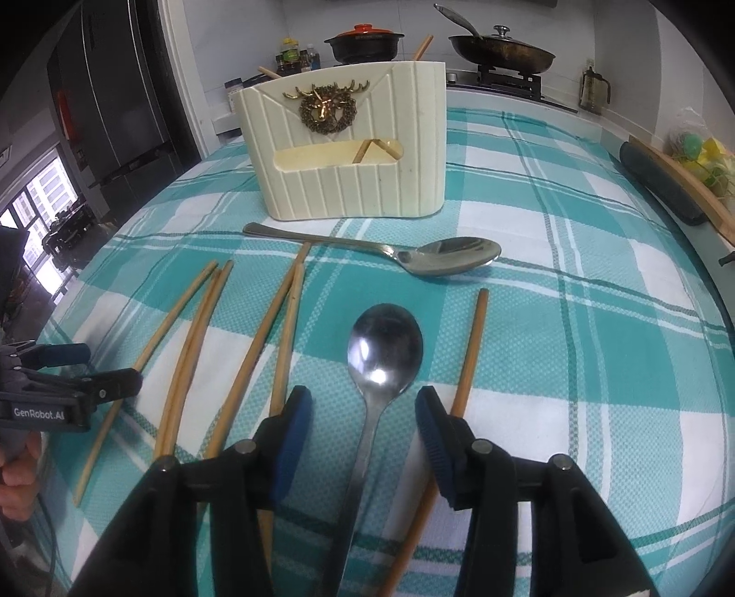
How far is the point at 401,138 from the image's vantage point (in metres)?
0.158

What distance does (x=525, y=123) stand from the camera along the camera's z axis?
40.3 centimetres

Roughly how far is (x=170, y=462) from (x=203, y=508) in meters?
0.054

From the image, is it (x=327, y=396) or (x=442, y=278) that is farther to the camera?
(x=442, y=278)

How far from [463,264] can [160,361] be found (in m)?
0.199

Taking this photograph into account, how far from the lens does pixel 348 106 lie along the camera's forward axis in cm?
14.3

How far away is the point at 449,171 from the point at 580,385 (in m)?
0.247

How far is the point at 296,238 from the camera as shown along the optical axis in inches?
8.06

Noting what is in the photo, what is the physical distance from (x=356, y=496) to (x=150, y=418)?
5.01 inches

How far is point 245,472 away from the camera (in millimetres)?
67

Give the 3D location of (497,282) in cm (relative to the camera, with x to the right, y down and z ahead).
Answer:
(8.3, -2.2, 15.9)

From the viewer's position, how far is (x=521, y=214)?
0.664ft

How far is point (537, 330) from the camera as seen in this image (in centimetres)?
13.4

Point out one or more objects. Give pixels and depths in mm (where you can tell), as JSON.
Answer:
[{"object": "cream utensil holder", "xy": [348, 152], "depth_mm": 172}, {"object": "black fridge", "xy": [115, 101]}, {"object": "clay pot", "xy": [364, 44]}, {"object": "wooden board", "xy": [682, 179]}, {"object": "metal spoon", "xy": [386, 348], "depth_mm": 119}, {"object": "pan", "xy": [500, 50]}]

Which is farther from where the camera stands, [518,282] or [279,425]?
[518,282]

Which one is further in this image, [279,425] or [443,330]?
[443,330]

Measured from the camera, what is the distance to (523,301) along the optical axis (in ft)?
0.485

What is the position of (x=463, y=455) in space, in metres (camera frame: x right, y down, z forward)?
(0.030, 0.041, 0.074)
